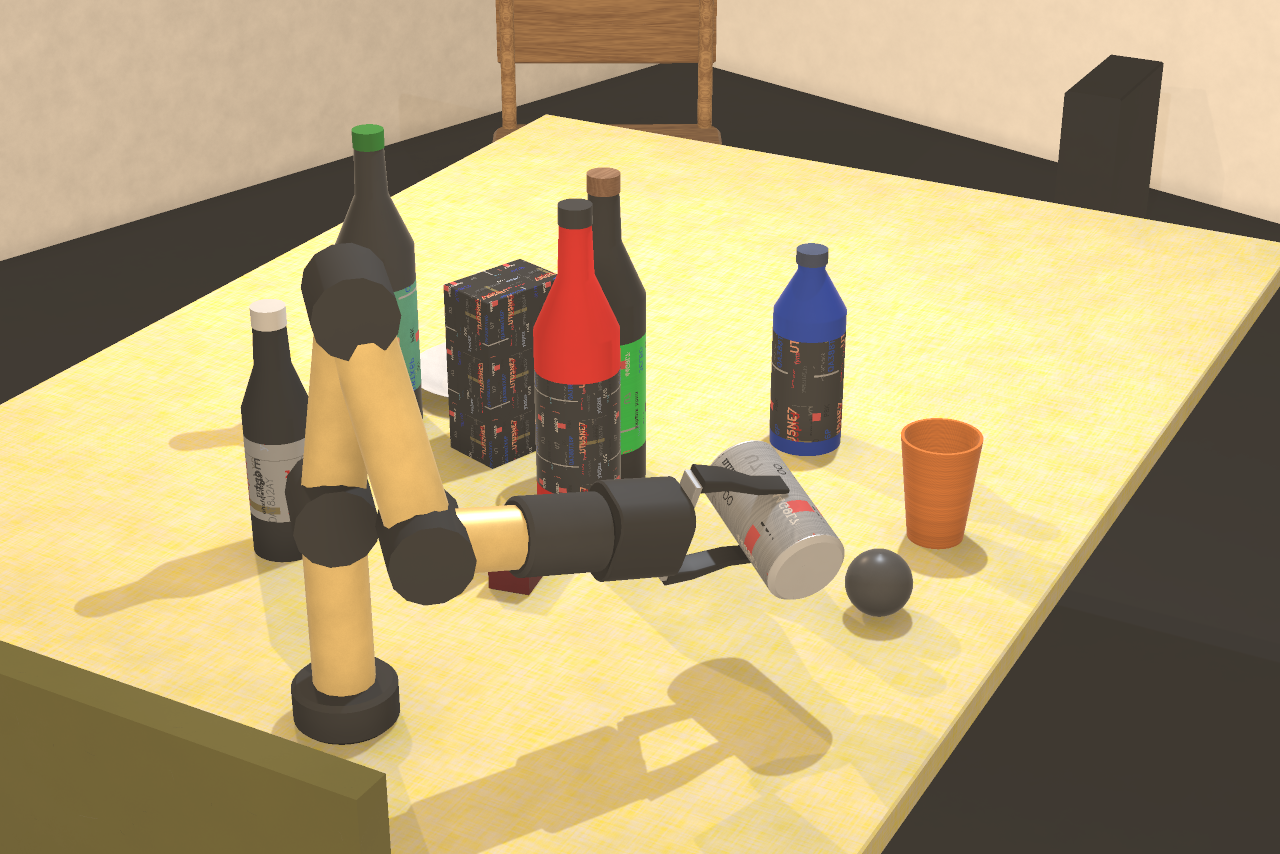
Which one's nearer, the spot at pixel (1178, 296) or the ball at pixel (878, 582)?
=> The ball at pixel (878, 582)
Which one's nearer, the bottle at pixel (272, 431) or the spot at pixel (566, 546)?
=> The spot at pixel (566, 546)
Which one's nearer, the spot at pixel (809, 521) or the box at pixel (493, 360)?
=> The spot at pixel (809, 521)
